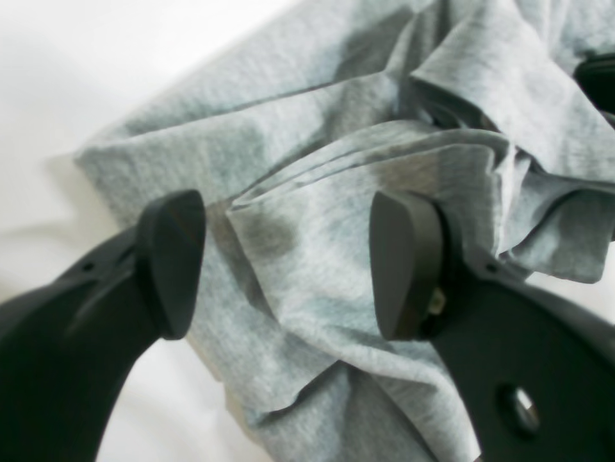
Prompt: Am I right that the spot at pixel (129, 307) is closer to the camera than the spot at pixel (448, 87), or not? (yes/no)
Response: Yes.

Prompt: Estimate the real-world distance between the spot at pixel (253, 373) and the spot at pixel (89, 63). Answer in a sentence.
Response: The distance from the spot at pixel (253, 373) to the spot at pixel (89, 63) is 13.5 cm.

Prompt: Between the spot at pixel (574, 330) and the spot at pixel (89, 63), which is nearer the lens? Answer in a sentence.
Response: Between the spot at pixel (89, 63) and the spot at pixel (574, 330), the lens is nearest to the spot at pixel (574, 330).

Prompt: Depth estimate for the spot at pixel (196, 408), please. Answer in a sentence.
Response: Seen from the camera, the spot at pixel (196, 408) lies at a depth of 16.1 cm.

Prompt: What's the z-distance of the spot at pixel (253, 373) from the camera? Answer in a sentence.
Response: The range from the camera to the spot at pixel (253, 373) is 14.9 cm.

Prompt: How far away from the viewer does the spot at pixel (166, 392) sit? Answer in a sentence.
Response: The camera sees the spot at pixel (166, 392) at a depth of 15.4 cm.

